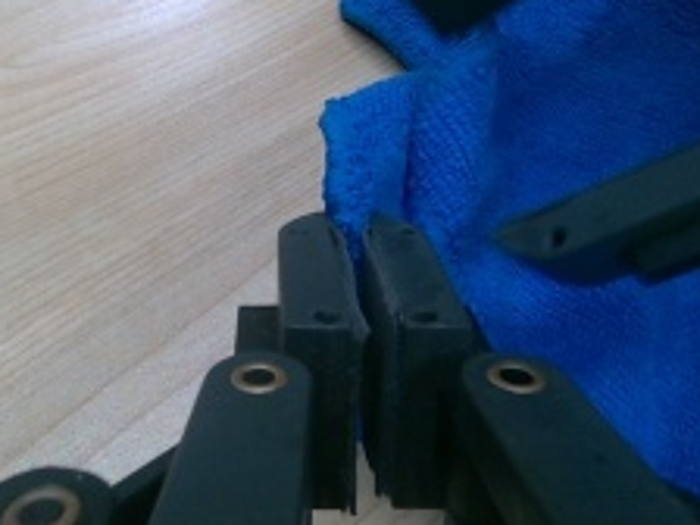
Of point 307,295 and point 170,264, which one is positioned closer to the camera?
point 307,295

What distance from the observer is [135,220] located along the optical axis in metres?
0.166

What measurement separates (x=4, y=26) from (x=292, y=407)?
0.611 feet

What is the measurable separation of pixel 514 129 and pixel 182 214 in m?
0.088

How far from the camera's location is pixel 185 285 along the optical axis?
0.521 feet

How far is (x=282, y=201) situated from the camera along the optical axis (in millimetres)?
175

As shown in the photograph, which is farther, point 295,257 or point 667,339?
point 667,339

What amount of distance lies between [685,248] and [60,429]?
0.121m

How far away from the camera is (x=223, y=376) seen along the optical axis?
72mm

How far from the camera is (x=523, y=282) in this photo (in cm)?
15.1

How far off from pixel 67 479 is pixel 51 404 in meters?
0.089

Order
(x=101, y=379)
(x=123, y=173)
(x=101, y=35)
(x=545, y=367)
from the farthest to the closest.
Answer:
(x=101, y=35) > (x=123, y=173) > (x=101, y=379) > (x=545, y=367)

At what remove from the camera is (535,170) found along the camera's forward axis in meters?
0.178

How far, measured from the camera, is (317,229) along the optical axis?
0.105m

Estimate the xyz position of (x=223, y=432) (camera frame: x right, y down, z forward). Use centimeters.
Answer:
(-1.2, 1.6, 6.3)

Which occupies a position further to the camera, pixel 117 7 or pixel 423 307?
pixel 117 7

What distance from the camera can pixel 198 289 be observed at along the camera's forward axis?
0.159 meters

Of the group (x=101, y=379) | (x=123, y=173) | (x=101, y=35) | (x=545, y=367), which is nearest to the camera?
(x=545, y=367)

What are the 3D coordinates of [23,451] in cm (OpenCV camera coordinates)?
(-6.7, 3.9, 13.4)

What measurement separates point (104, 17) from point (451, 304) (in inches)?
6.76

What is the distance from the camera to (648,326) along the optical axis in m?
0.161

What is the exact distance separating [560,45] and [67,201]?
13.7 centimetres

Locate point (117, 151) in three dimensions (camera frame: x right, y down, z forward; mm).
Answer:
(-63, -30, 177)
